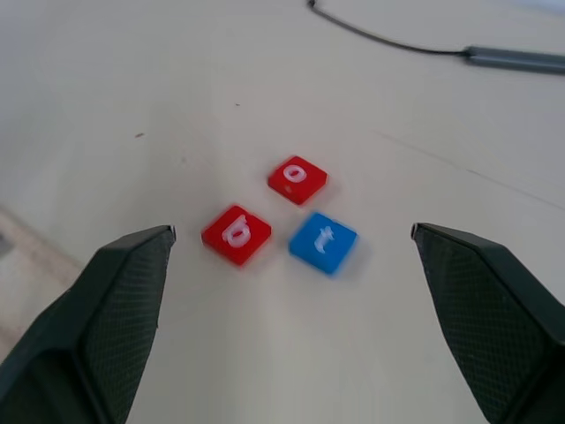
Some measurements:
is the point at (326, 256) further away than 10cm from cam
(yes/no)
yes
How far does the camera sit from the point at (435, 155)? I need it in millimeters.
274
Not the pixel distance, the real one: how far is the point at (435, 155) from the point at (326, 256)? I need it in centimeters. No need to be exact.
14
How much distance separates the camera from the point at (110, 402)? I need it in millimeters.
64
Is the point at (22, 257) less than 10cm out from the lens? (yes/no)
no
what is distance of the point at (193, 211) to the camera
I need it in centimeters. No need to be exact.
24
